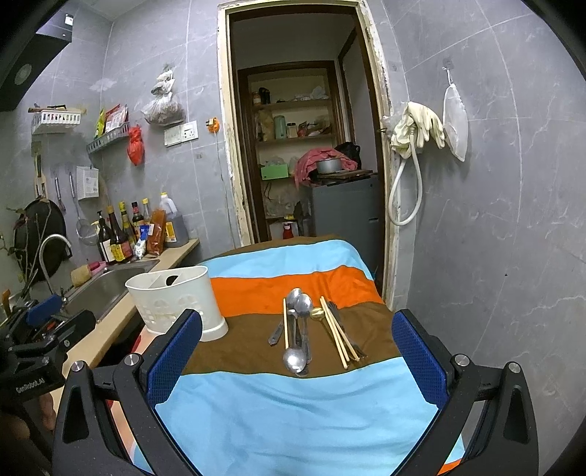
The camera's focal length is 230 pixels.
Looking through the camera, the spot at (410, 78) is about 71 cm away.
The spot at (332, 153) has a depth from the camera of 181 cm.
The camera sees the spot at (241, 305) at a depth of 48 cm.
The distance between the camera and the spot at (114, 256) comes out to 79 cm.
The spot at (219, 246) has a depth from the camera of 104 cm.
The distance separating the spot at (410, 78) and the spot at (219, 246) is roughly 122 cm.
